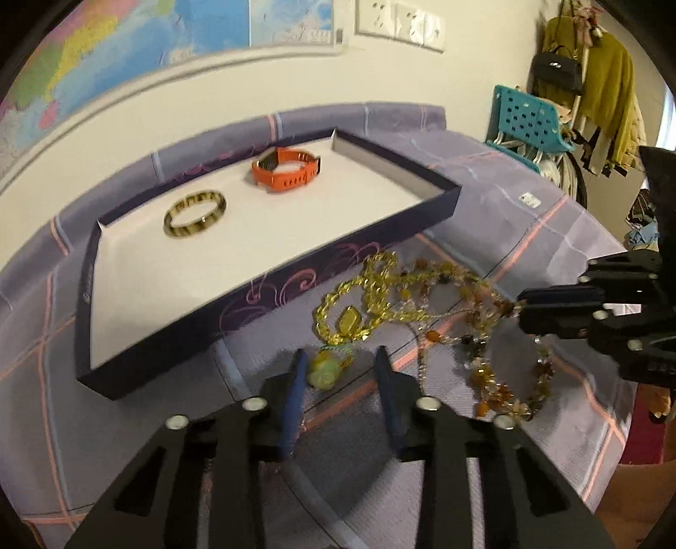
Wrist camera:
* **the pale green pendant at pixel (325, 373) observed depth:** 11.6cm
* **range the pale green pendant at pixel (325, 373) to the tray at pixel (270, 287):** 5.2cm
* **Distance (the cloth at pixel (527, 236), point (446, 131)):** 33.1cm
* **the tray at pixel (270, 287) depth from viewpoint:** 13.1cm
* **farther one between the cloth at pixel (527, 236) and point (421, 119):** point (421, 119)
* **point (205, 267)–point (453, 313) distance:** 17.1cm
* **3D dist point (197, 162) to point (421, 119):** 44.6cm
